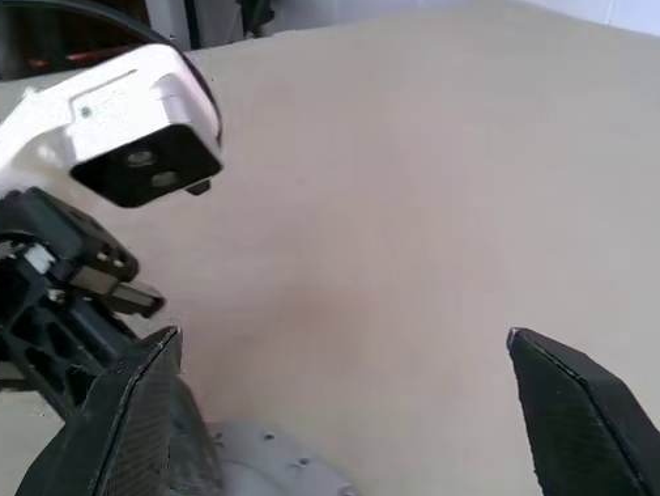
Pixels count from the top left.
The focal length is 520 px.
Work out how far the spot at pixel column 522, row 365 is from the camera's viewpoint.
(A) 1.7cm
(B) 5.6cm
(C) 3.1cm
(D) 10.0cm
(D)
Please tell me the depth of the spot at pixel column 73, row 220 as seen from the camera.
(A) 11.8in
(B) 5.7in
(B)
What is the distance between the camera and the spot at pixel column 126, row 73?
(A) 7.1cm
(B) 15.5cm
(B)
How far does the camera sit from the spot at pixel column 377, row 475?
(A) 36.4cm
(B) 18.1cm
(B)
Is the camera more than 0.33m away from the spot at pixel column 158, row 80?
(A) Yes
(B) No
(B)
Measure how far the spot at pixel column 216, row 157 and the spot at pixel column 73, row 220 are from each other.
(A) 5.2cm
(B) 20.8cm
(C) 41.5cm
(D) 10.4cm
(A)
